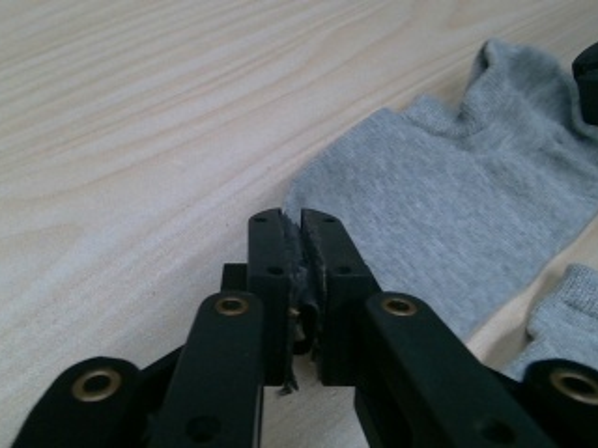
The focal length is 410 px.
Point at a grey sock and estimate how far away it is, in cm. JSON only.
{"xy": [464, 191], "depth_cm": 14.1}
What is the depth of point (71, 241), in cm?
12.8
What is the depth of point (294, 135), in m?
0.159
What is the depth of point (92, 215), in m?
0.133
